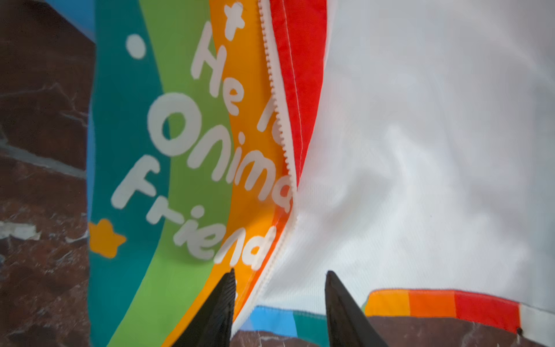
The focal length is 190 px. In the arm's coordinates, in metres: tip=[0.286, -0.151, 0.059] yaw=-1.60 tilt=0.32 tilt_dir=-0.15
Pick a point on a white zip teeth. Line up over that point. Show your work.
White zip teeth: at (281, 129)
Where the gripper would land: (272, 240)
Gap right in the picture ≈ 0.006 m
Gap up in the picture ≈ 0.071 m
Picture right, in the arm's axes = (cos(yaw), sin(yaw)) = (cos(-1.60), sin(-1.60)) = (-0.029, -1.000)
Picture up, in the arm's axes = (-sin(yaw), cos(yaw)) = (1.000, -0.029)
Move = gap right × picture right + gap up × picture up = 0.006 × (-0.029, -1.000) + 0.071 × (1.000, -0.029) = (0.071, -0.008) m
Goal = tip + move = (0.286, -0.151) + (0.071, -0.008) = (0.357, -0.159) m
Length of the move = √(0.071² + (-0.008)²) = 0.071 m
Already lined up (within 0.02 m)? 0.071 ≥ 0.02, so no
